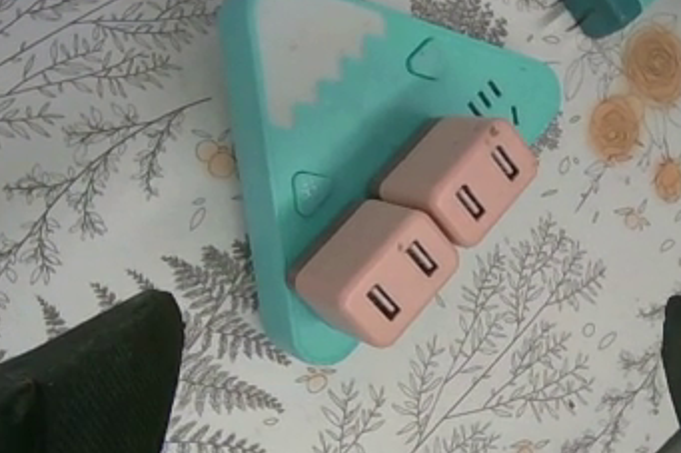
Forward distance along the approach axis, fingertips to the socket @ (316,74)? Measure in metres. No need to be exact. 0.12 metres.
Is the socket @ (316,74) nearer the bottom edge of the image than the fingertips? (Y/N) N.
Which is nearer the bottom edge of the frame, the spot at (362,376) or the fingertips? The spot at (362,376).
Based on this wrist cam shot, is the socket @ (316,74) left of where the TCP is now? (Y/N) Y.
